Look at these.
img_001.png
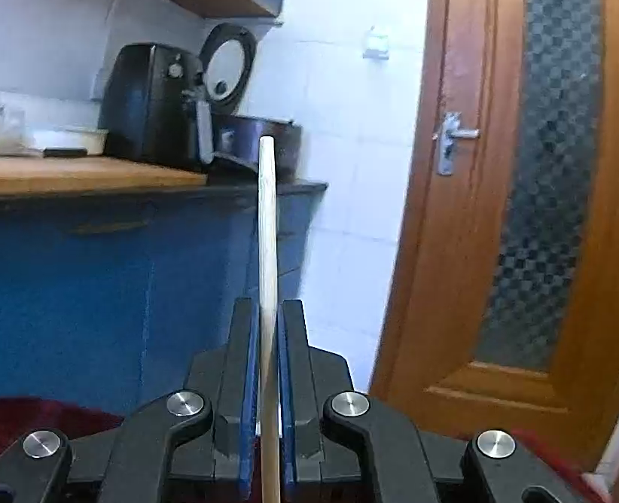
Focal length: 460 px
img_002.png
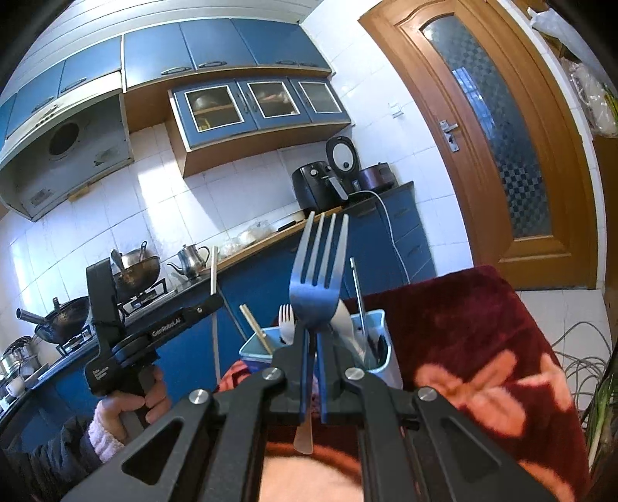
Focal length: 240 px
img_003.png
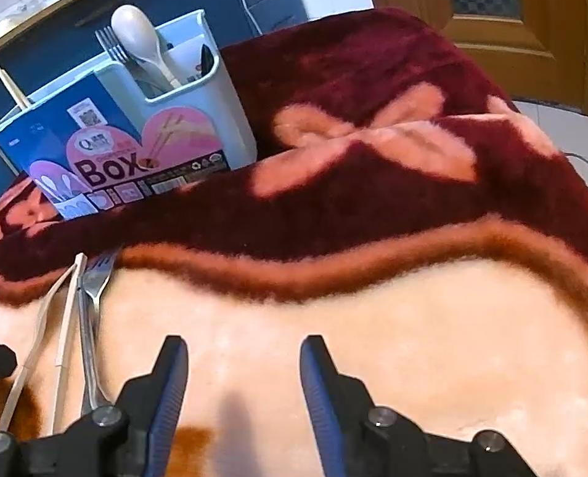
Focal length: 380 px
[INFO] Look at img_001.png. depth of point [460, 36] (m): 1.2
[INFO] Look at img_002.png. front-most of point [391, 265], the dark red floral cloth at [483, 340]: dark red floral cloth at [483, 340]
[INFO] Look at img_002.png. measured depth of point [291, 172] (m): 1.5
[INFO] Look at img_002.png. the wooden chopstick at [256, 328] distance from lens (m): 0.3
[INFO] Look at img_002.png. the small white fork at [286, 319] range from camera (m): 0.3
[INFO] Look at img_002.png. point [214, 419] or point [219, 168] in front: point [214, 419]
